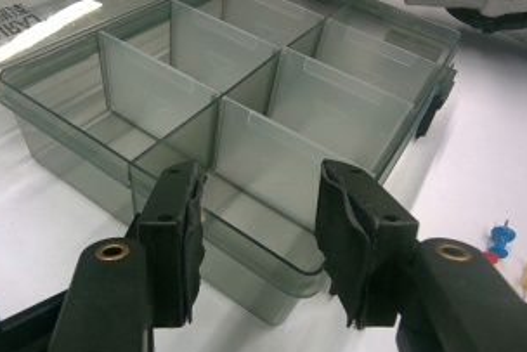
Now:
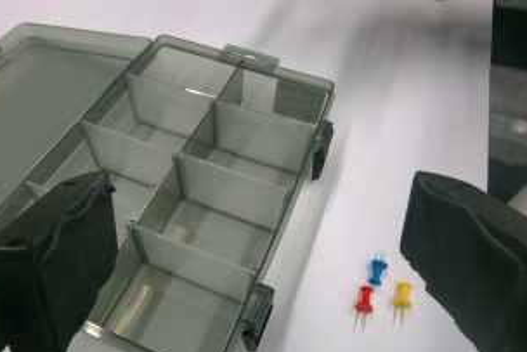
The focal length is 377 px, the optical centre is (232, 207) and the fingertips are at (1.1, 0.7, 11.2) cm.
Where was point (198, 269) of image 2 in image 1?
[284, 182]
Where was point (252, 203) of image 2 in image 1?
[355, 131]
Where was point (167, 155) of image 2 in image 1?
[266, 47]
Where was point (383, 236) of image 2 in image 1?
[504, 209]
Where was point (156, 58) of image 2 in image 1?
out of view
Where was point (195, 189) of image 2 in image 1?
[283, 107]
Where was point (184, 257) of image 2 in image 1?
[274, 157]
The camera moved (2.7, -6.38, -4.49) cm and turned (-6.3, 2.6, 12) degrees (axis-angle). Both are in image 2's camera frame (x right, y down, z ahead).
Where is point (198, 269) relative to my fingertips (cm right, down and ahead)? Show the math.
Same point in image 1: (284, 182)
Lens distortion: small
With the camera's turn undone = (284, 182) rotated by (6.3, -2.6, -12) degrees = (257, 132)
Shift in y = 132 - 269 = -137 px
Pixels from centre = 132 - 207 = -75 px
Depth = (focal length * move down - pixels from centre * move ahead) / shift = (377 * (-6.38) - (-75) * (-4.49)) / (-137) = (-2405.26 - 336.75) / (-137) = -2742.01 / (-137) = 20.0 cm
Right of the camera = (x - centre x) * depth / focal length = (198 - 232) * 20.0 / 377 = -1.8 cm
Down from the camera = (y - centre y) * depth / focal length = (269 - 207) * 20.0 / 377 = 3.3 cm
From the fingertips = (right, down, depth) - fingertips = (-1.8, 3.3, 20.0) - (1.1, 0.7, 11.2) = (-2.9, 2.6, 8.8) cm
Would closing now pinch that exact spot? no
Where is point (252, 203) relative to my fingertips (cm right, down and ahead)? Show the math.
Same point in image 1: (355, 131)
Lens distortion: small
With the camera's turn undone = (355, 131) rotated by (6.3, -2.6, -12) degrees = (317, 65)
Shift in y = 65 - 203 = -138 px
Pixels from centre = 65 - 207 = -142 px
Depth = (focal length * move down - pixels from centre * move ahead) / shift = (377 * (-6.38) - (-142) * (-4.49)) / (-138) = (-2405.26 - 637.58) / (-138) = -3042.84 / (-138) = 22.0 cm
Right of the camera = (x - centre x) * depth / focal length = (252 - 232) * 22.0 / 377 = 1.2 cm
Down from the camera = (y - centre y) * depth / focal length = (203 - 207) * 22.0 / 377 = -0.2 cm
From the fingertips = (right, down, depth) - fingertips = (1.2, -0.2, 22.0) - (1.1, 0.7, 11.2) = (0.1, -0.9, 10.8) cm
Would closing now pinch that exact spot? no
